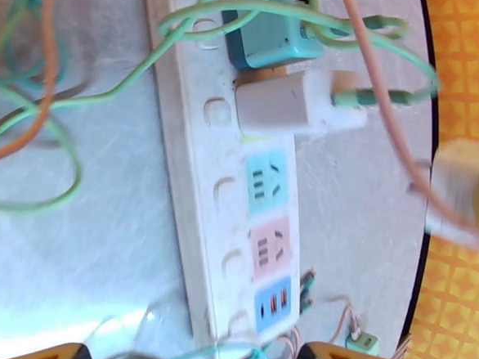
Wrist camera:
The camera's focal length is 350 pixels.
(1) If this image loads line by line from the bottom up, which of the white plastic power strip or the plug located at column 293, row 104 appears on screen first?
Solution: The white plastic power strip.
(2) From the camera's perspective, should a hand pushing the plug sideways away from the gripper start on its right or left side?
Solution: Left.
